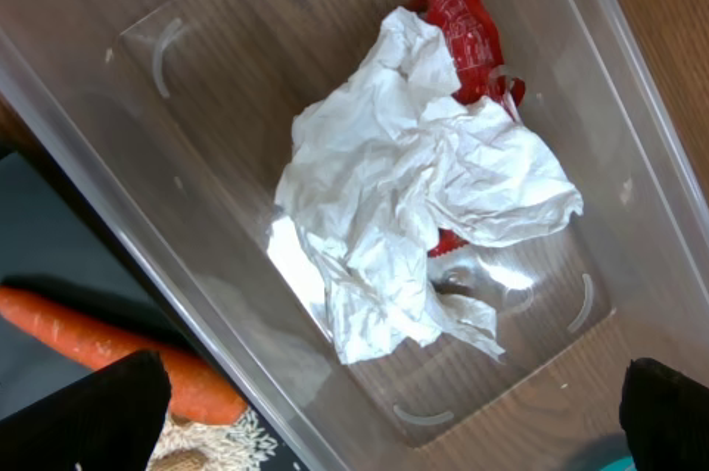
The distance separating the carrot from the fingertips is 202 millimeters.
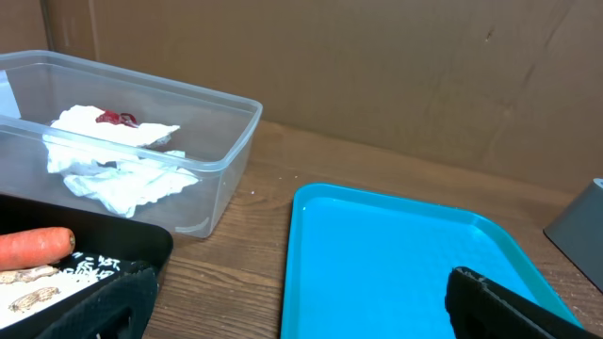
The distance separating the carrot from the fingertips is 254 millimeters.
